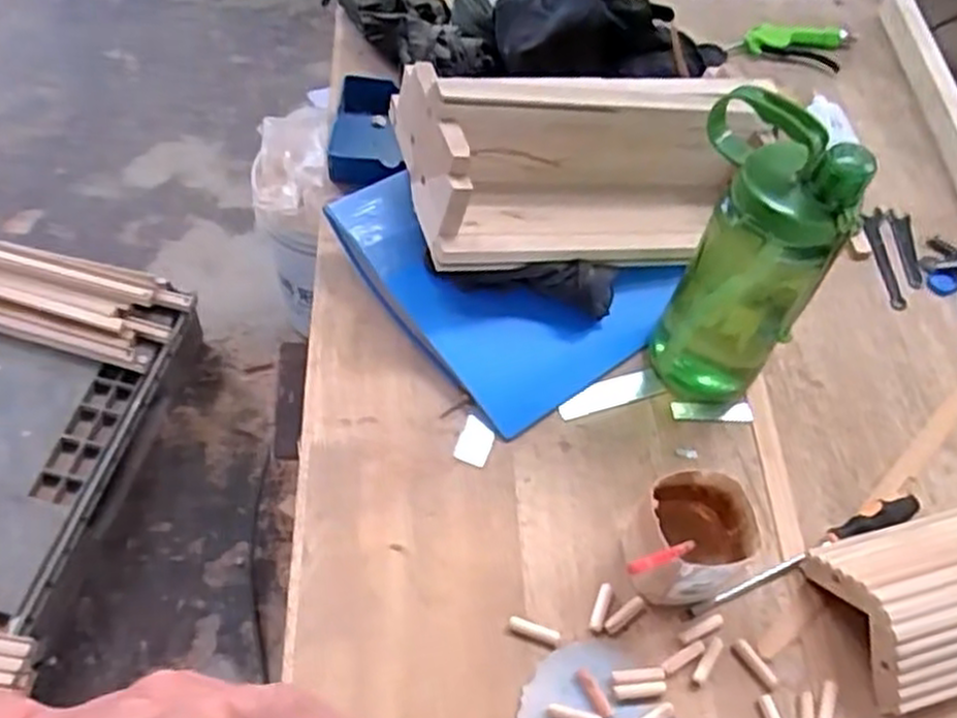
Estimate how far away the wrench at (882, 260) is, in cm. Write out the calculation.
Edges: (871, 213), (897, 311)
Actual size across the line of sight ≈ 11.2 cm
Apparent size = √((897 - 871)² + (311 - 213)²) = 101 px
Focal length ≈ 780 px
Depth = focal length · actual size / apparent size = 780 · 11.2 / 101 = 86.5 cm
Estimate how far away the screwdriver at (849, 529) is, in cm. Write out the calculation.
Edges: (693, 607), (920, 503)
Actual size across the line of sight ≈ 20.9 cm
Apparent size = √((920 - 693)² + (607 - 503)²) = 250 px
Depth = focal length · actual size / apparent size = 780 · 20.9 / 250 = 65.2 cm
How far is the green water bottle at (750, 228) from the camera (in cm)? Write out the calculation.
Edges: (796, 103), (718, 405)
Actual size across the line of sight ≈ 26.7 cm
Apparent size = √((796 - 718)² + (405 - 103)²) = 312 px
Depth = focal length · actual size / apparent size = 780 · 26.7 / 312 = 66.8 cm
